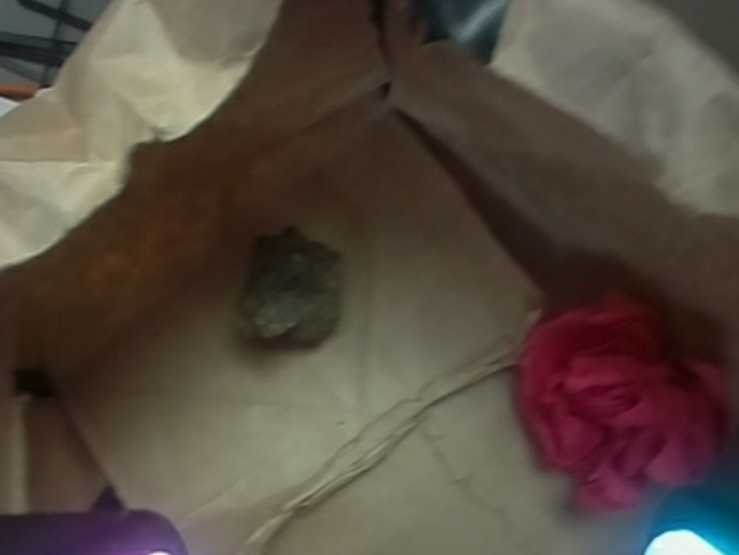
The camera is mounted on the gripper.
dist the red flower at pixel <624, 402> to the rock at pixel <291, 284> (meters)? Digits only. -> 0.105
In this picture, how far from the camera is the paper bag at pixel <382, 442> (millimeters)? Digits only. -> 203
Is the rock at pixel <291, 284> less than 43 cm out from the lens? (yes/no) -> Yes
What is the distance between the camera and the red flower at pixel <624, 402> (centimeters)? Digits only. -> 16.2
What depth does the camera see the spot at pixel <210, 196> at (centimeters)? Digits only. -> 21.1
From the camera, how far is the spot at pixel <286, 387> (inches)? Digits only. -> 8.2
